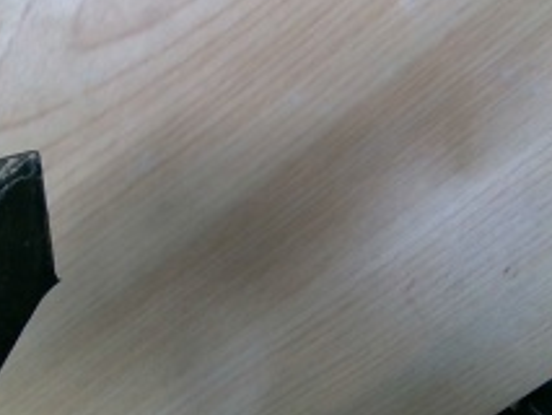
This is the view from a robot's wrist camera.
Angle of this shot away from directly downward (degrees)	19
